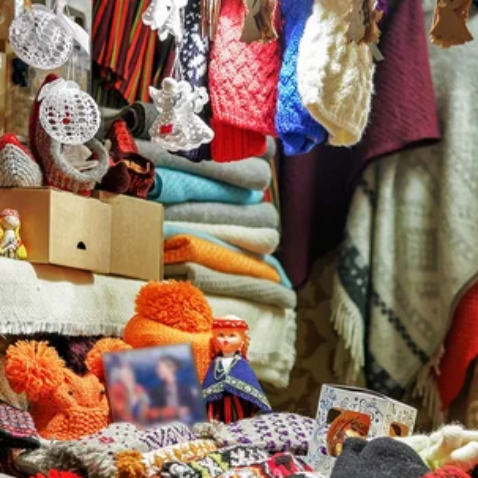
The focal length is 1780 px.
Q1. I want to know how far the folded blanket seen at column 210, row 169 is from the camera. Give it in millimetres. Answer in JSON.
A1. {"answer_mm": 4239}

